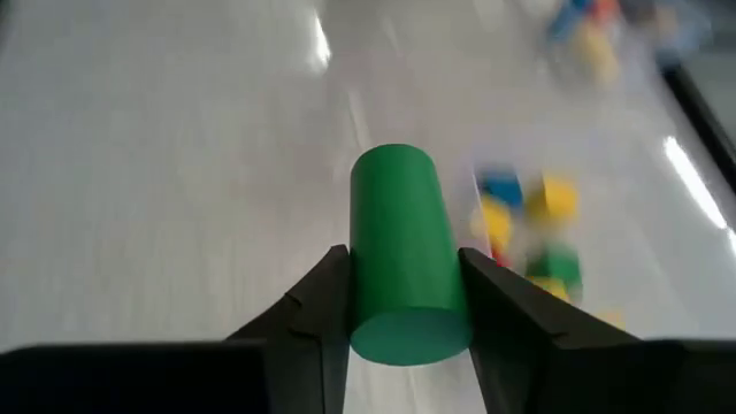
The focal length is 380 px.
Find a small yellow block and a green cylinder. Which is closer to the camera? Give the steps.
Small yellow block: at (556, 283), depth ≈ 27.7 cm
Green cylinder: at (412, 331), depth ≈ 8.7 cm
Comparison: 8.7 < 27.7
Answer: green cylinder
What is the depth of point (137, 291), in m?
0.251
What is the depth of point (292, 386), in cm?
5.3
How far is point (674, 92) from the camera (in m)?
0.461
